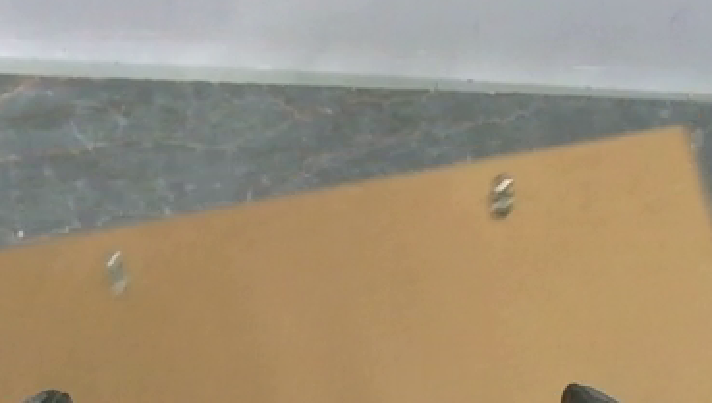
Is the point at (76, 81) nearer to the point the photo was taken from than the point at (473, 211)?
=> nope
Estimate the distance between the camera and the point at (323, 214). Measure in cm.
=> Looks like 41.6 centimeters.
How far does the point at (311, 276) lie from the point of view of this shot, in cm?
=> Roughly 40.3 centimeters.
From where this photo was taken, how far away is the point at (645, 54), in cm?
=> 87.2 centimeters or so.
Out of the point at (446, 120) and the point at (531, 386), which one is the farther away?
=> The point at (446, 120), it's more distant.
